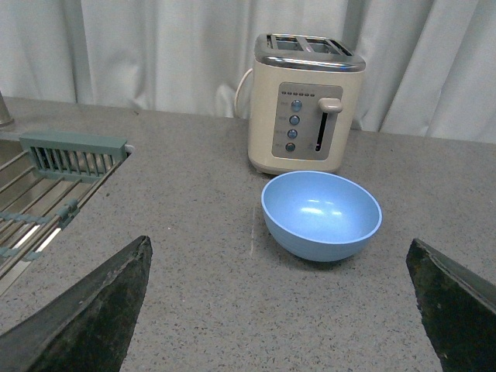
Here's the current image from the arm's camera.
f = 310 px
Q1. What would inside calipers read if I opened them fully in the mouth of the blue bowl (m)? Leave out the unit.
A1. 0.14

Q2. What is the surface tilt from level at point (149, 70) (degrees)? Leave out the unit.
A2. 88

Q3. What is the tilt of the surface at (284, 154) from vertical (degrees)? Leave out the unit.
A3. 3

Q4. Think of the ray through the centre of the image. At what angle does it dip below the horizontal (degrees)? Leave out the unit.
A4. 32

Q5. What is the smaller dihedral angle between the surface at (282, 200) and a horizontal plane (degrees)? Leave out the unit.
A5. 61

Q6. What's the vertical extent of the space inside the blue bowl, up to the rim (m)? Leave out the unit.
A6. 0.05

